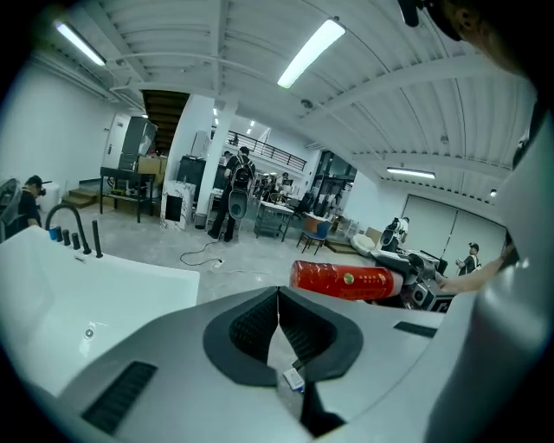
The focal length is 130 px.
| the spot at pixel <383, 222> z-depth | 3.74m |
| farthest of the spot at pixel <306, 135> and the spot at pixel <367, 281> | The spot at pixel <306, 135> |
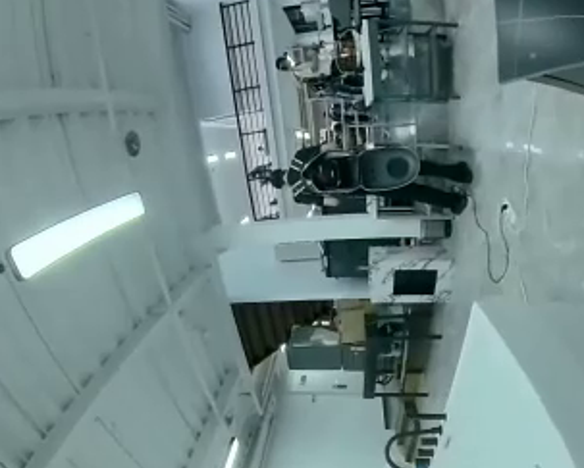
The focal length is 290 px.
| the spot at pixel <471, 234> z-depth | 2.18m |
| farthest of the spot at pixel <455, 207> and the spot at pixel <386, 220> | The spot at pixel <386, 220> |
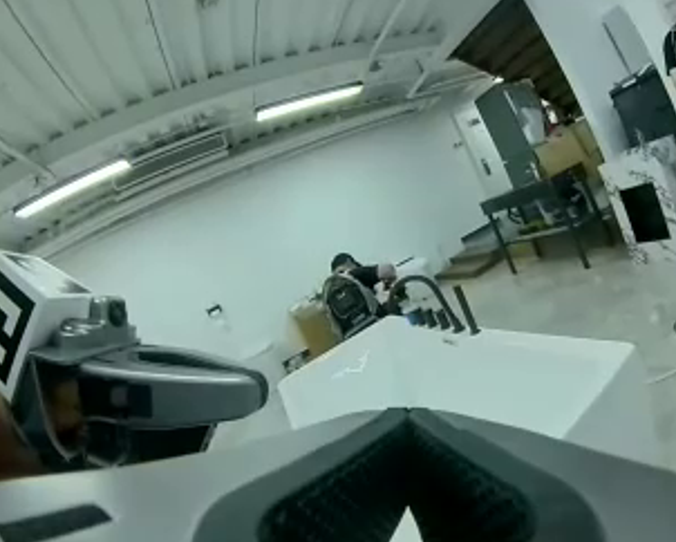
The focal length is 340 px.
| the spot at pixel <612, 16> z-depth | 2.21m |
| farthest of the spot at pixel <189, 269> and the spot at pixel <287, 63> | The spot at pixel <189, 269> |
